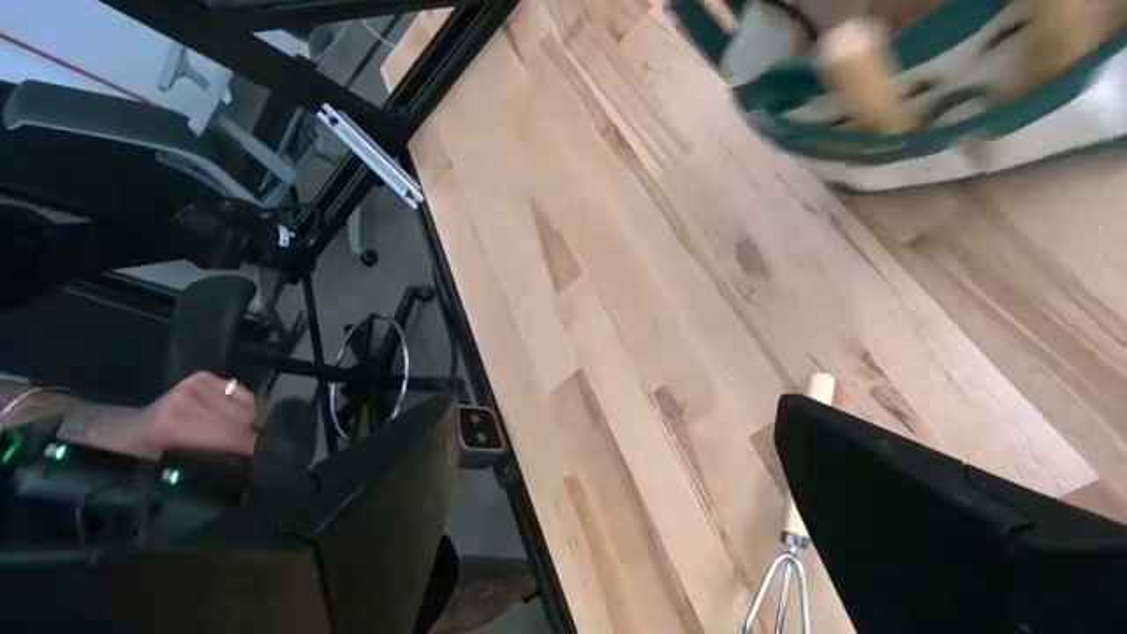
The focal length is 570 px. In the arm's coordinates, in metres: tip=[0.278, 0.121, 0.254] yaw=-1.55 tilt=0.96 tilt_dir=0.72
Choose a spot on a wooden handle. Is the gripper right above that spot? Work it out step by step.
Wooden handle: pixel (823, 384)
Going straight down, the gripper lands at: (945, 472)
Offset right in the picture ≈ -0.050 m
Offset up in the picture ≈ 0.050 m
Picture right, in the arm's axes = (cos(yaw), sin(yaw)) = (cos(-1.55), sin(-1.55)) = (0.021, -1.000)
Picture up, in the arm's axes = (-sin(yaw), cos(yaw)) = (1.000, 0.021)
Move = offset right * picture right + offset up * picture up = -0.050 * (0.021, -1.000) + 0.050 * (1.000, 0.021) = (0.049, 0.051) m
Target = tip + move = (0.278, 0.121) + (0.049, 0.051) = (0.327, 0.172) m
Length of the move = sqrt(0.049^2 + 0.051^2) = 0.071 m
Lined up (within 0.02 m)? 0.071 >= 0.02, so no
